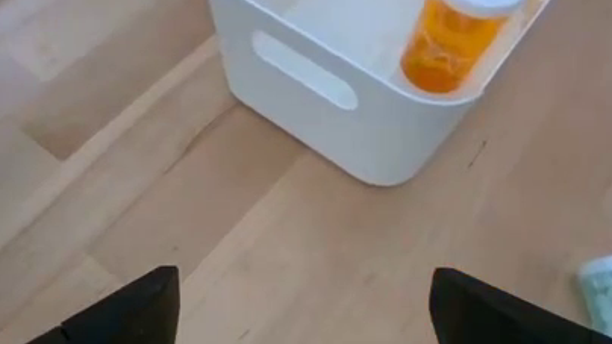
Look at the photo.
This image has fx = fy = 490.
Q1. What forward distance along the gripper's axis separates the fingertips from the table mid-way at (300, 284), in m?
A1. Approx. 0.111 m.

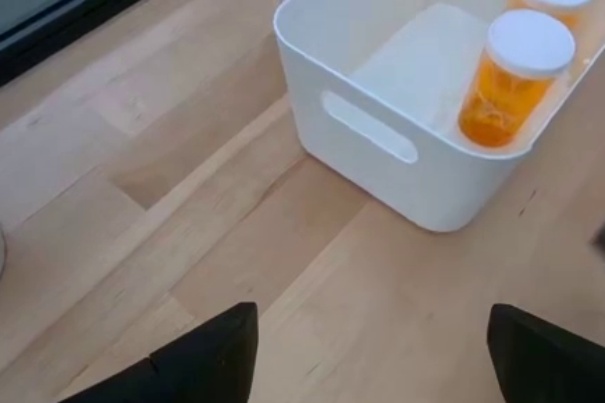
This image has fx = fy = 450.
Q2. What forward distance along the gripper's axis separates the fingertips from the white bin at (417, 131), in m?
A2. Approx. 0.103 m.

